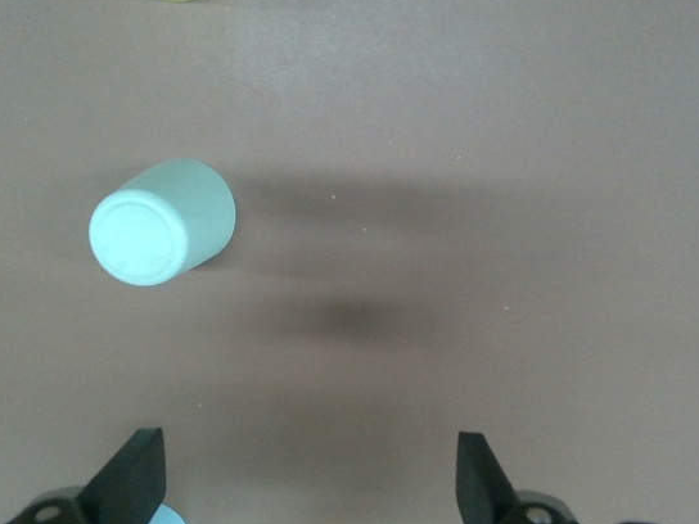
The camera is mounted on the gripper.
Prompt: Could you work out the distance between the spot at (168, 392) and the spot at (204, 299)? (Unit: centimeters) No need to be exact. Leave out the unit.
Response: 9

Prompt: If I drew a straight line from the spot at (97, 84) to the spot at (488, 9), how long would it be? (Unit: centimeters) No need to be exact. Leave out the unit.
Response: 26

Prompt: Looking at this photo, what's the depth of the spot at (204, 299)? (Unit: centimeters) No need to be exact. Leave out the unit.
Response: 38

